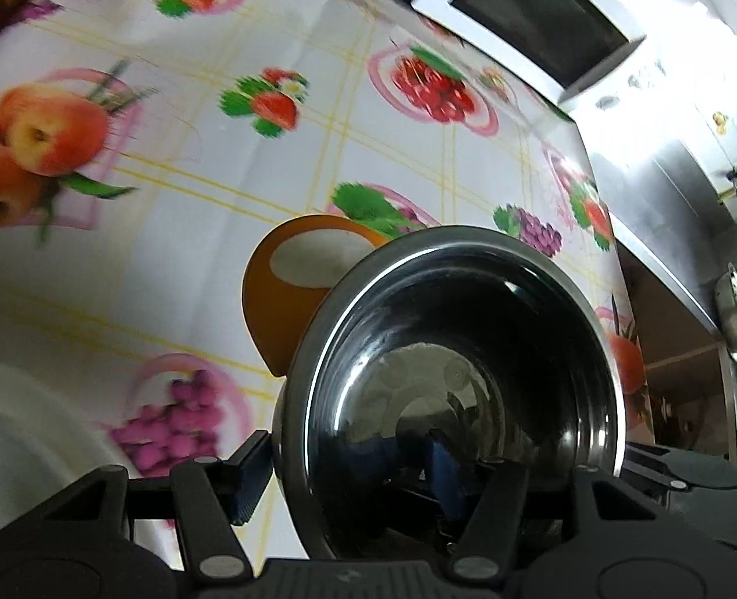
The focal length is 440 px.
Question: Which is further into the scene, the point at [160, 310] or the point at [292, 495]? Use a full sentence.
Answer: From the camera's viewpoint, the farther of the point at [160, 310] and the point at [292, 495] is the point at [160, 310].

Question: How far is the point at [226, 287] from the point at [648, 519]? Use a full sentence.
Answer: The estimated distance from the point at [648, 519] to the point at [226, 287] is 9.7 inches.

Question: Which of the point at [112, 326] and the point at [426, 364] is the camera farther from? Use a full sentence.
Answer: Checking the point at [112, 326] against the point at [426, 364], the farther from the camera turns out to be the point at [112, 326].

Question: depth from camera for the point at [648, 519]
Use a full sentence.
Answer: The distance from the camera to the point at [648, 519] is 2.5 inches.

